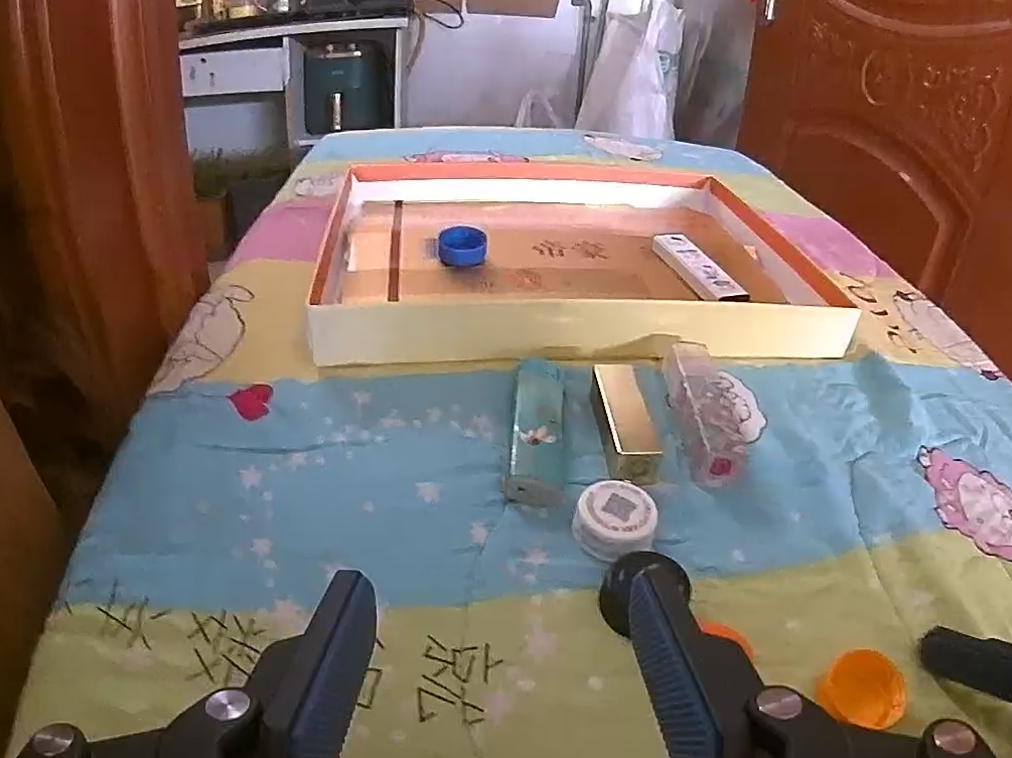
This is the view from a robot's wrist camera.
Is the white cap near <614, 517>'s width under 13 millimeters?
No
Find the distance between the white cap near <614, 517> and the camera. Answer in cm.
21.3 centimeters
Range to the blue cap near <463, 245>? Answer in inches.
14.8 inches
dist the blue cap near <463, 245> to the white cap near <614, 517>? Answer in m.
0.228 meters
